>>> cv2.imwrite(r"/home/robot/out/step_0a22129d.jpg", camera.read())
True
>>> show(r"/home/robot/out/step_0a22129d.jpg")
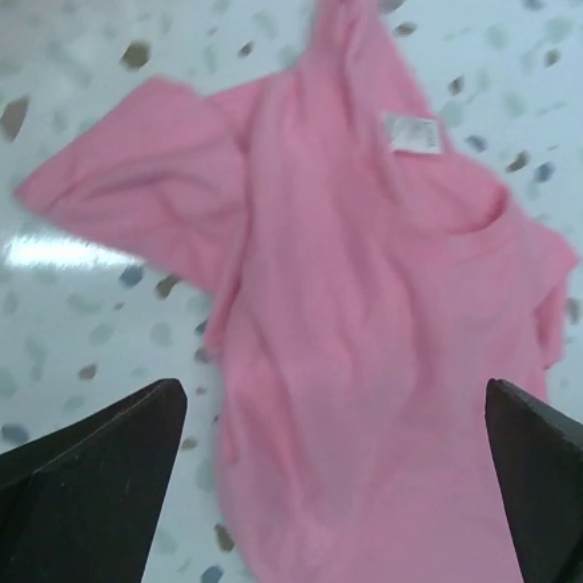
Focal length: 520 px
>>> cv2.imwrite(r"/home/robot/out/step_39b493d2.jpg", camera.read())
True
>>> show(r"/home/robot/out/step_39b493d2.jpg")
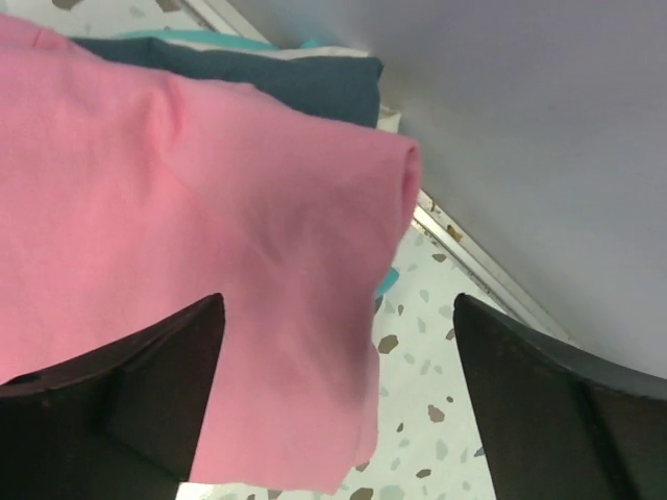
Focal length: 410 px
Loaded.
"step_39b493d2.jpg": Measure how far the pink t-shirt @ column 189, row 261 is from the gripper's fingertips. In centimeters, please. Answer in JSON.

{"value_cm": 8.4}

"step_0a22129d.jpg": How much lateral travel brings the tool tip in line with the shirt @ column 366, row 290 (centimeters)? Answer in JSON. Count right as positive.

{"right_cm": 1.2}

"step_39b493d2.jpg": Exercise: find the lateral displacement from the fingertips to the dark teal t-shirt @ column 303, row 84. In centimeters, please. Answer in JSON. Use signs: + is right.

{"right_cm": -1.8}

